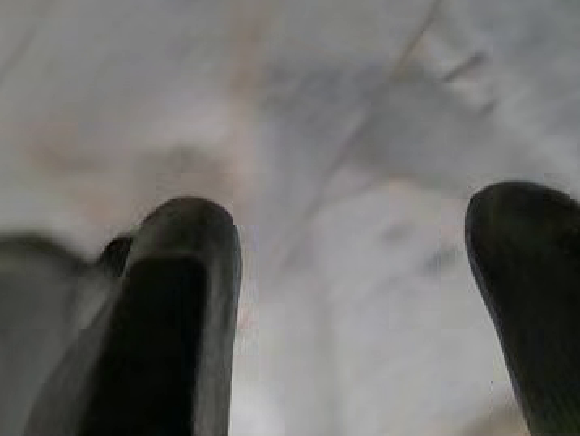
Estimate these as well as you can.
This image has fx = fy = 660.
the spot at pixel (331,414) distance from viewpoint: 67 centimeters.
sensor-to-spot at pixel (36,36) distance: 62 centimeters.
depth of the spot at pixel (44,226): 63 centimeters.
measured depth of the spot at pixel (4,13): 61 centimeters.
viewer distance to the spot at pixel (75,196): 63 centimeters.
